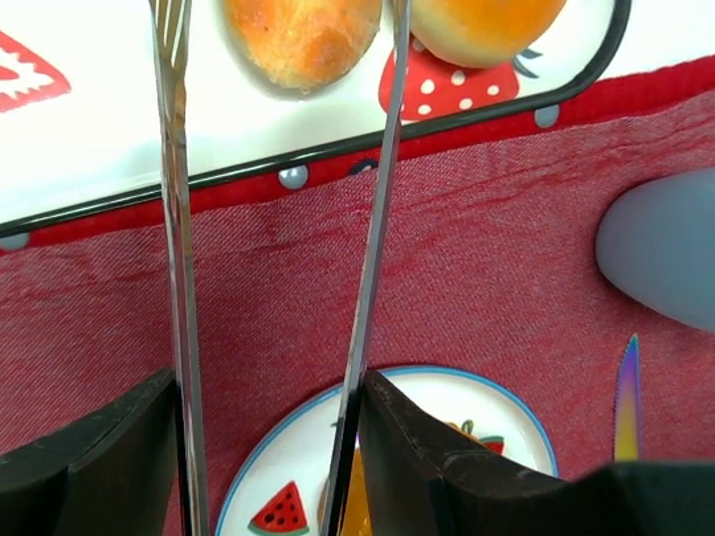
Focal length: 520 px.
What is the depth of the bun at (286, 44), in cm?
20.7
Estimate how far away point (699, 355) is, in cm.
32.4
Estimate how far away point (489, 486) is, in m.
0.067
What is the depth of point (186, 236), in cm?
22.5
